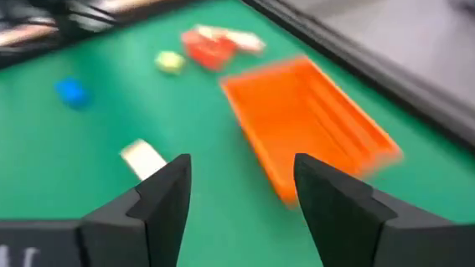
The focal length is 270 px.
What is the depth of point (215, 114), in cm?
35.6
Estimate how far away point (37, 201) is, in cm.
29.3
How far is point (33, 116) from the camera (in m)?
0.390
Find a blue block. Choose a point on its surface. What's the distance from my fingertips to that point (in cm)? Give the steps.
Where the fingertips would meet: pixel (241, 164), depth ≈ 10.9 cm
Blue block: pixel (72, 92), depth ≈ 39.8 cm
Forward = object depth - fingertip depth = 39.8 - 10.9 = 28.9 cm
Right of the fingertips ≈ -22.1 cm
Down from the fingertips ≈ -5.7 cm
Straight-line distance = √(forward² + right² + down²) = √(28.9² + (-22.1)² + (-5.7)²) = 36.8 cm
